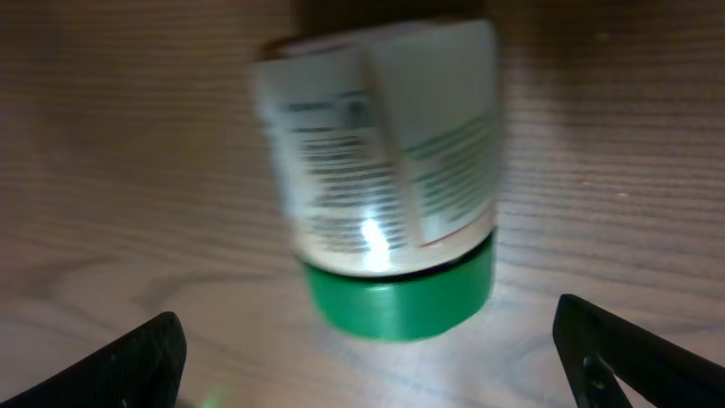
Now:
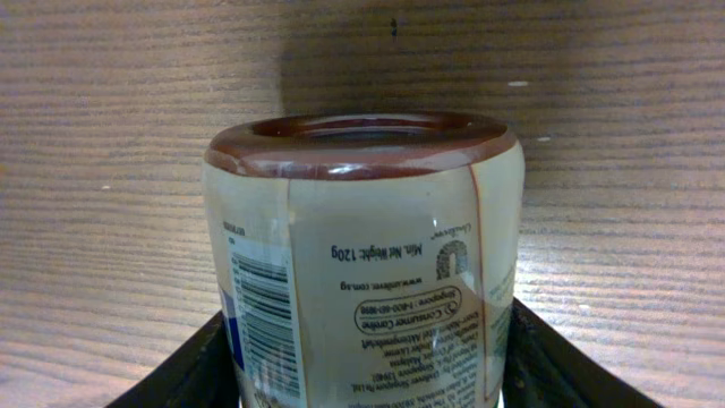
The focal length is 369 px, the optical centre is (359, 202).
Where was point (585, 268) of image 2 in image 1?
[627, 158]
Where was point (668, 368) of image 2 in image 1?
[692, 252]
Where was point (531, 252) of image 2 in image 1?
[580, 143]
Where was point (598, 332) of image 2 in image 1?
[632, 218]
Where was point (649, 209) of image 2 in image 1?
[697, 101]
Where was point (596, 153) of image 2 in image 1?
[652, 48]
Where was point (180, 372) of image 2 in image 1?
on the gripper
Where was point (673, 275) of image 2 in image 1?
[710, 165]
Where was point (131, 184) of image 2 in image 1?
[226, 83]
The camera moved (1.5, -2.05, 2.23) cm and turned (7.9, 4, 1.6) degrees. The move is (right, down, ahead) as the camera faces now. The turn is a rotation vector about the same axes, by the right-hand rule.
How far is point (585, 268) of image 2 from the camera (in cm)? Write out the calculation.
Same point in image 1: (627, 158)
Lens distortion: small
With the camera's turn undone = (627, 158) rotated by (-7.9, -4, -1.6) degrees = (587, 203)
Disparity in y = 203 − 268 = -65 px
Pixels from centre = 203 − 202 = 1 px
Depth = (focal length × move down − pixels from centre × move ahead) / disparity = (369 × (-2.05) − 1 × 2.23) / (-65) = (-756.45 − 2.23) / (-65) = -758.68 / (-65) = 11.7 cm
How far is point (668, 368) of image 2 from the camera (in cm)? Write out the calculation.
Same point in image 1: (692, 252)
Lens distortion: small
With the camera's turn undone = (692, 252) rotated by (-7.9, -4, -1.6) degrees = (658, 292)
Disparity in y = 292 − 368 = -76 px
Pixels from centre = 292 − 202 = 90 px
Depth = (focal length × move down − pixels from centre × move ahead) / disparity = (369 × (-2.05) − 90 × 2.23) / (-76) = (-756.45 − 200.7) / (-76) = -957.15 / (-76) = 12.6 cm
